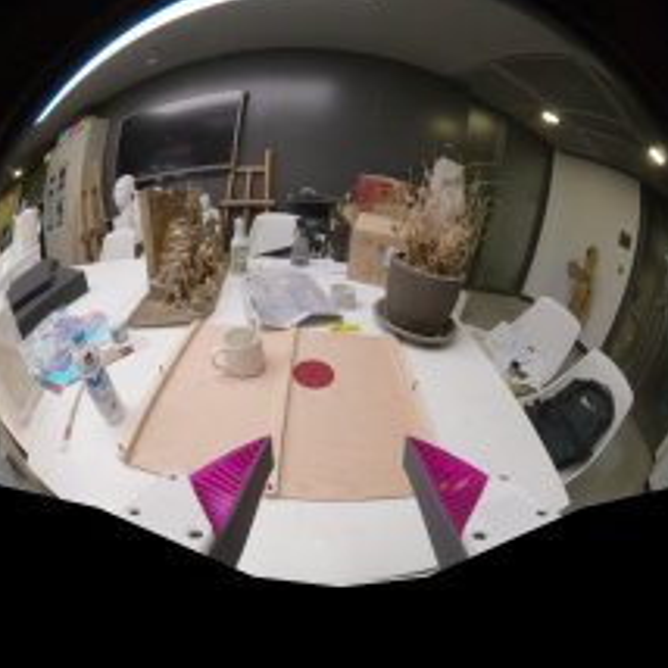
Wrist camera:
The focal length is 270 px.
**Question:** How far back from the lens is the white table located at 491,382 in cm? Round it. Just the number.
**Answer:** 64

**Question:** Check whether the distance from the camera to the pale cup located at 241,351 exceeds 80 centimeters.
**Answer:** nope

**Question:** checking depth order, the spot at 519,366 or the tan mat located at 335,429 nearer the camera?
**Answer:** tan mat located at 335,429

